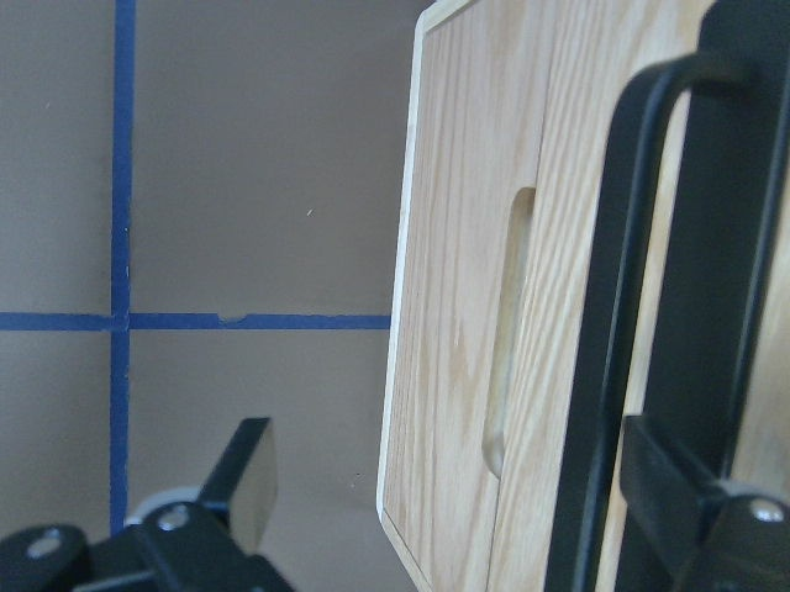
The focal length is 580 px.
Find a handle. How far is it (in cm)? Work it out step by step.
Position in the image: (511, 295)
Edges: (490, 472), (524, 187)
Size in the image = √((524 − 490)² + (472 − 187)²) = 287 px
Physical size ≈ 12.3 cm
Depth = focal length × physical size / size in the image = 580 × 12.3 / 287 = 24.9 cm
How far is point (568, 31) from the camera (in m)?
0.207
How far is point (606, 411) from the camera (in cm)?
13.6
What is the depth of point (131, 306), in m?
0.336
